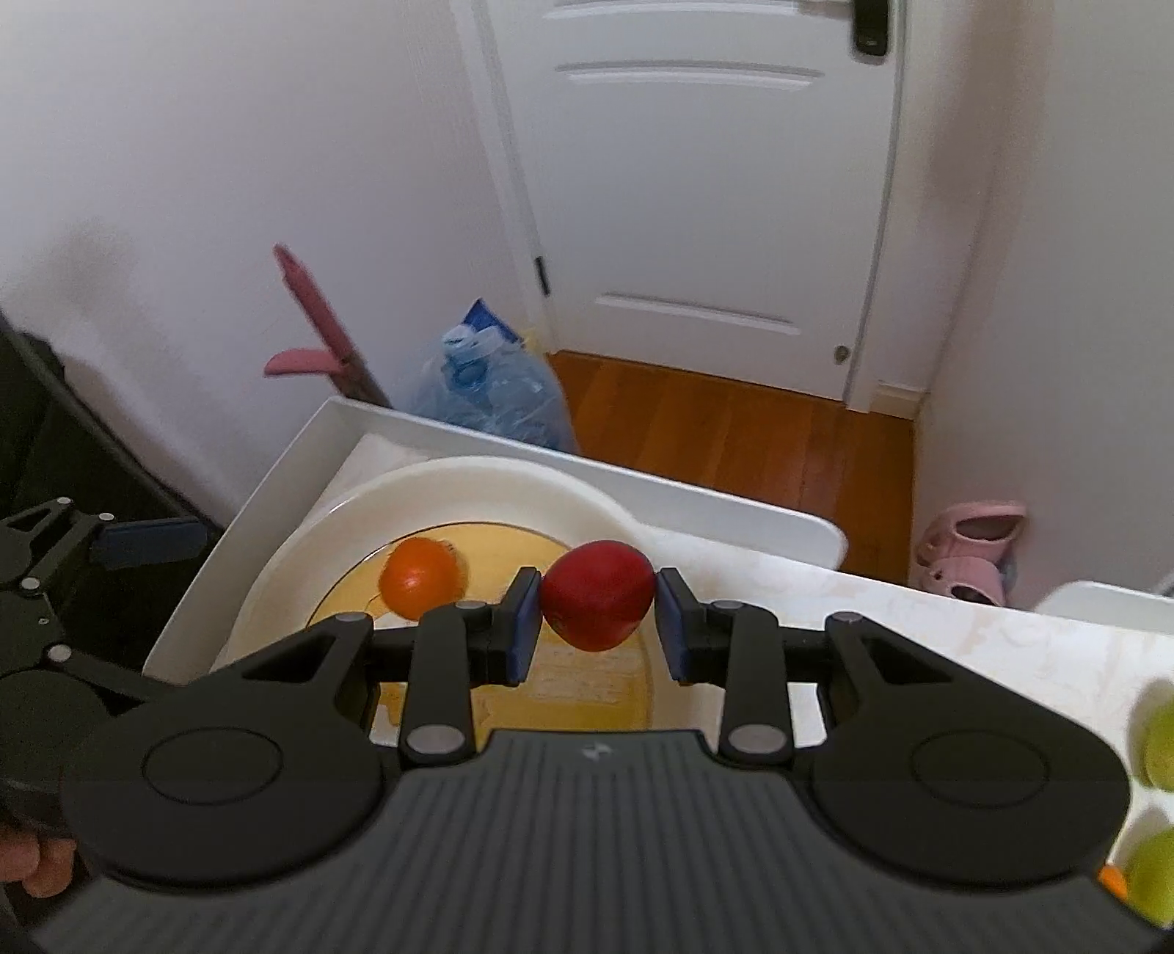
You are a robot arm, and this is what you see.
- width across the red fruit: 0.027 metres
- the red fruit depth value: 0.130 metres
